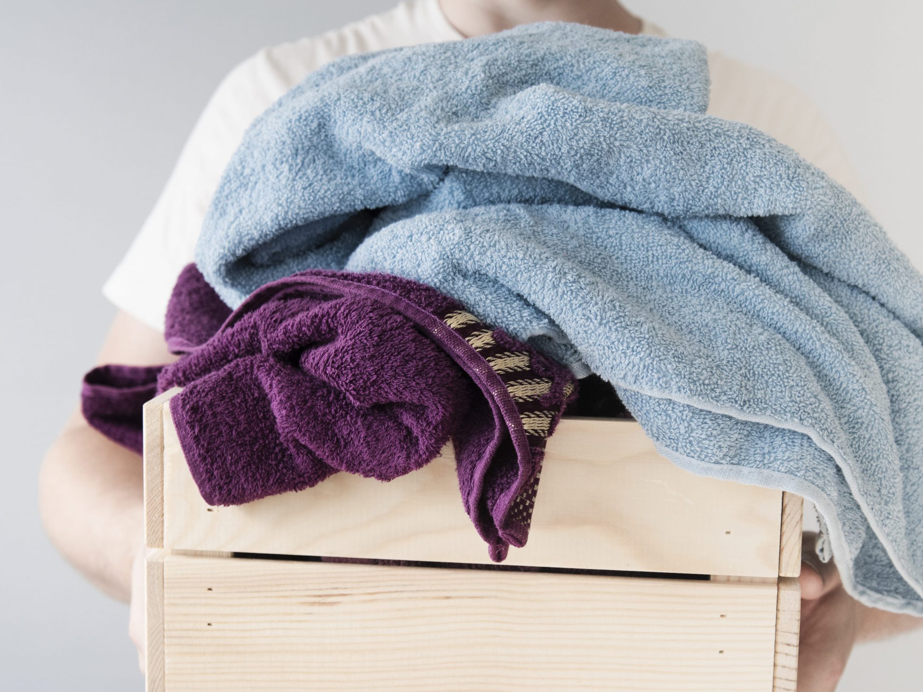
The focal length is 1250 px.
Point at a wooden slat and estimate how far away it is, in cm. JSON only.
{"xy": [567, 518], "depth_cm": 70.2}
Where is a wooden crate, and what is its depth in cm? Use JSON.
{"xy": [482, 619], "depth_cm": 71.8}
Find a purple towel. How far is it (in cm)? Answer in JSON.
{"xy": [343, 393], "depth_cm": 64.7}
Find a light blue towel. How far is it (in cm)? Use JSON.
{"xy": [637, 270], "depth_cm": 68.8}
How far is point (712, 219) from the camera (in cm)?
70.1
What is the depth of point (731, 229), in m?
0.70
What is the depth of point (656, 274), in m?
0.69
